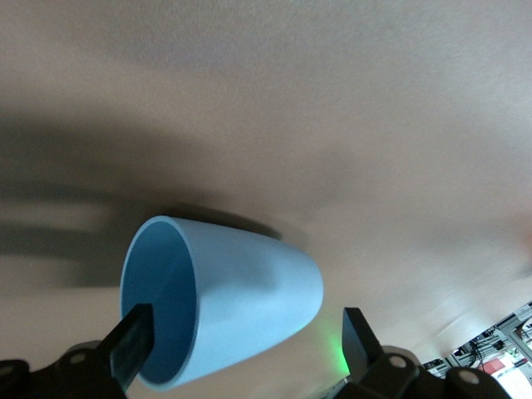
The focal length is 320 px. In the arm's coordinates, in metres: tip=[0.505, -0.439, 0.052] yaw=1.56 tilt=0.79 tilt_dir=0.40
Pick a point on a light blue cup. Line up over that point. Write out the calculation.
Light blue cup: pixel (218, 302)
Spot straight below the gripper: (248, 324)
Gap right in the image ≈ -0.012 m
Gap up in the image ≈ 0.038 m
Image right, in the arm's axes = (cos(yaw), sin(yaw)) = (cos(1.56), sin(1.56)) = (0.011, 1.000)
Image up, in the arm's axes = (-sin(yaw), cos(yaw)) = (-1.000, 0.011)
Move = gap right × image right + gap up × image up = -0.012 × (0.011, 1.000) + 0.038 × (-1.000, 0.011) = (-0.038, -0.012) m
Target = tip + move = (0.505, -0.439) + (-0.038, -0.012) = (0.467, -0.451) m
Length of the move = √((-0.038)² + (-0.012)²) = 0.040 m
Already lined up (within 0.02 m)? 0.040 ≥ 0.02, so no
